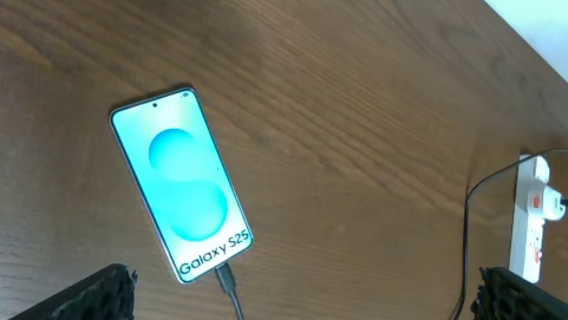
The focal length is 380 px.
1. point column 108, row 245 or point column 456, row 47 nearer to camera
point column 108, row 245
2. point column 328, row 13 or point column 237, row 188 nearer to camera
point column 237, row 188
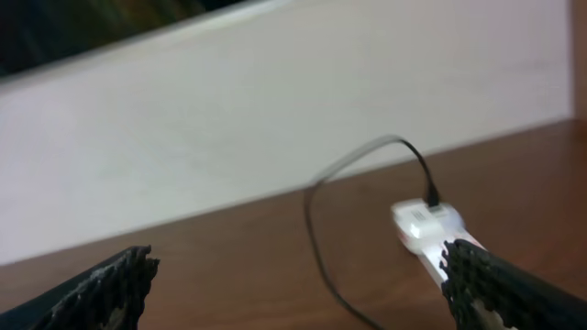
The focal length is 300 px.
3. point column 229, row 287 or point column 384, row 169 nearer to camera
point column 229, row 287
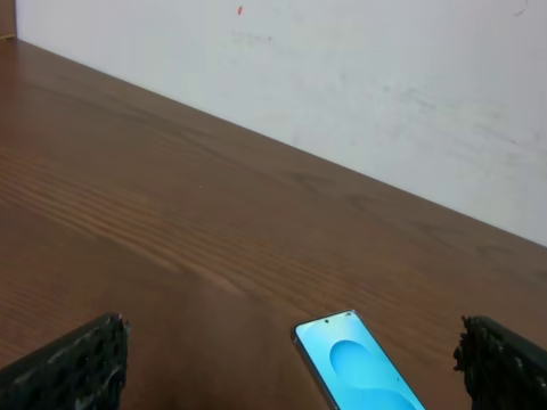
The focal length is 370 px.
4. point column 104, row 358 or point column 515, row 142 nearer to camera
point column 104, row 358
